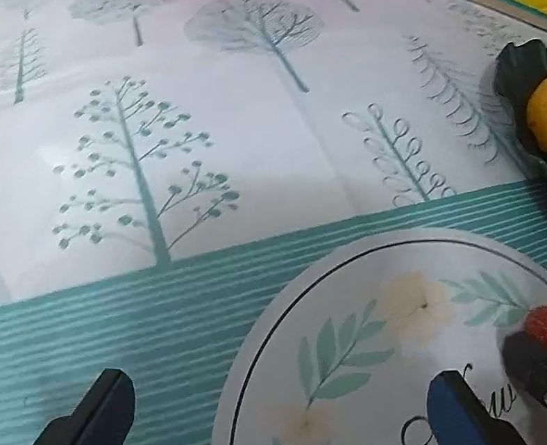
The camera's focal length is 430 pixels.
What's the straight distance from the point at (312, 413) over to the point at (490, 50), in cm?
About 31.6 cm.
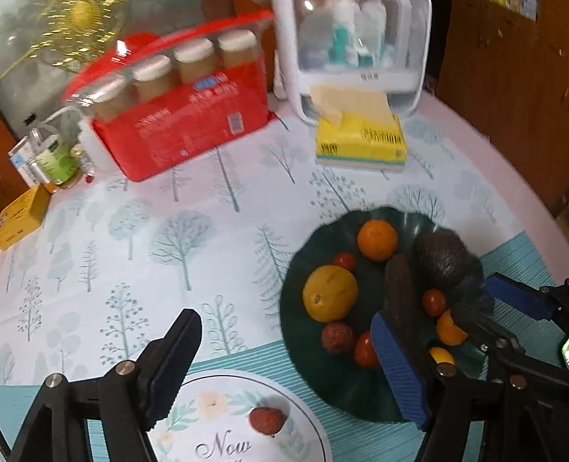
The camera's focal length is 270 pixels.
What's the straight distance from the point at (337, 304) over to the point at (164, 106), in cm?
About 34.4 cm.
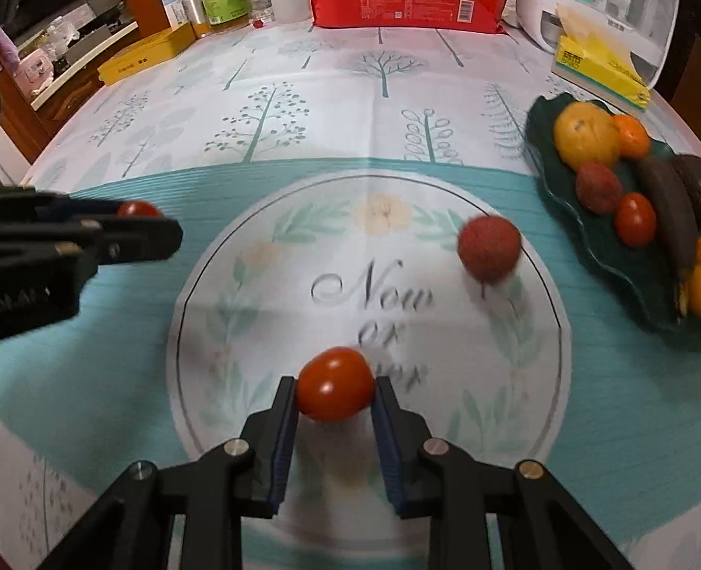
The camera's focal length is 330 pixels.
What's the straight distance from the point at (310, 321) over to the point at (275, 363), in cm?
About 2.5 cm.
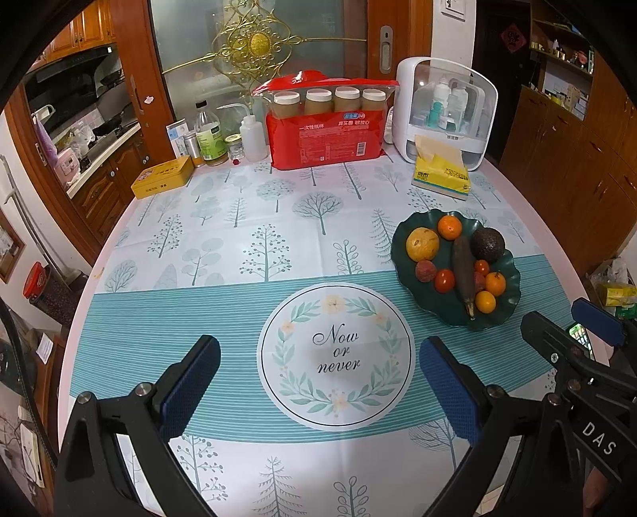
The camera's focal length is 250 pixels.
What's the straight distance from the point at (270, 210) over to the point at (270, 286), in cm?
About 17.7 cm.
